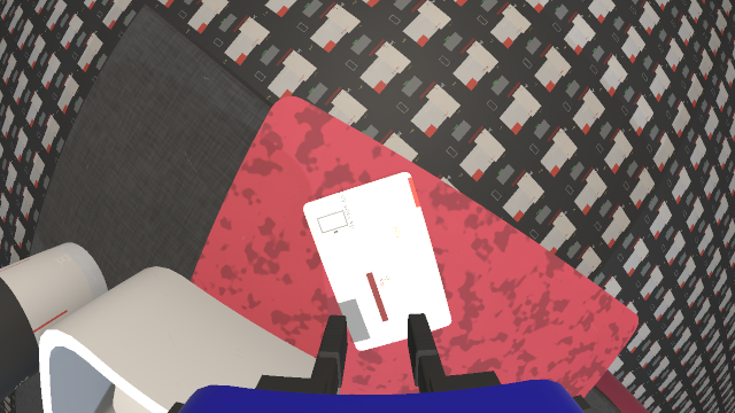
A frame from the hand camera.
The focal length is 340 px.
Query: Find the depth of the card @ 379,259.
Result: It's 16.4 centimeters away.
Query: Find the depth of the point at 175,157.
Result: It's 15.7 centimeters away.
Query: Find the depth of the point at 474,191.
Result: It's 83.1 centimeters away.
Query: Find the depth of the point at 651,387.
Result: It's 98.0 centimeters away.
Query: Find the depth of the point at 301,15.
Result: It's 75.4 centimeters away.
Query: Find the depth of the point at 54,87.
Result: It's 76.5 centimeters away.
